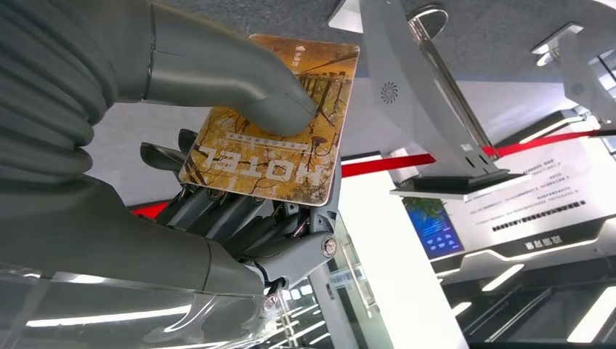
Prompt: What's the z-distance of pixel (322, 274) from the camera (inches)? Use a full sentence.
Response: The z-distance from the camera to pixel (322, 274) is 155.3 in.

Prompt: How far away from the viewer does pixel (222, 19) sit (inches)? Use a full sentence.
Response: Seen from the camera, pixel (222, 19) lies at a depth of 54.8 in.

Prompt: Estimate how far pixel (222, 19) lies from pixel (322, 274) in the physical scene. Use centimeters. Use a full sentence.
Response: Going straight from pixel (322, 274) to pixel (222, 19) covers 321.8 cm.

